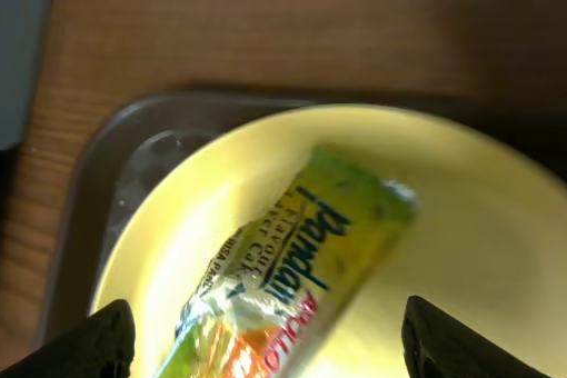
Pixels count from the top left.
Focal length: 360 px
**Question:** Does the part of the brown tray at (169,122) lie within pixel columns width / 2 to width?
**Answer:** No

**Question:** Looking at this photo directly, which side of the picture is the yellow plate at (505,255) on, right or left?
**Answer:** Right

